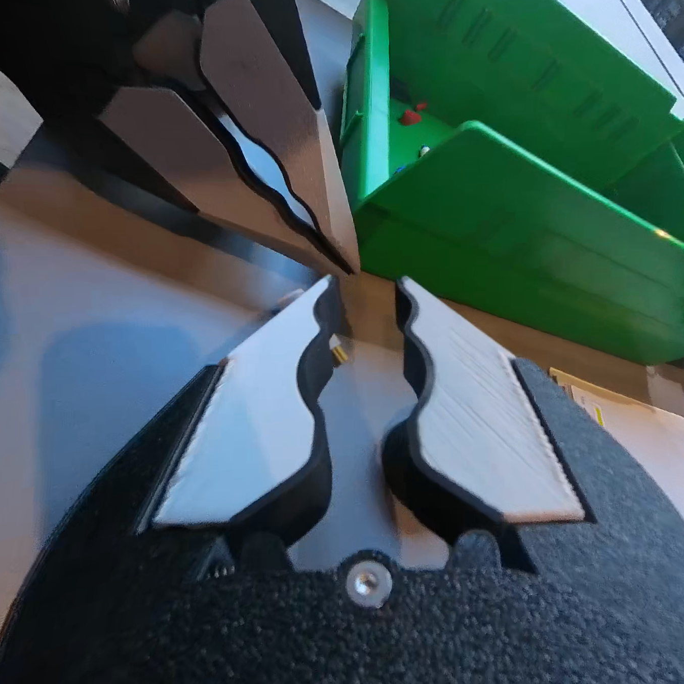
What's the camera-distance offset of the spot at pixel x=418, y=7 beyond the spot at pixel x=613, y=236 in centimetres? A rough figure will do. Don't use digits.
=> Nine centimetres
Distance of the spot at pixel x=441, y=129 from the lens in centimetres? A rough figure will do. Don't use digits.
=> Thirty-two centimetres
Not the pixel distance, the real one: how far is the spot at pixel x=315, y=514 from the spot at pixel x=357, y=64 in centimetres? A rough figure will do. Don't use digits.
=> Twenty-five centimetres
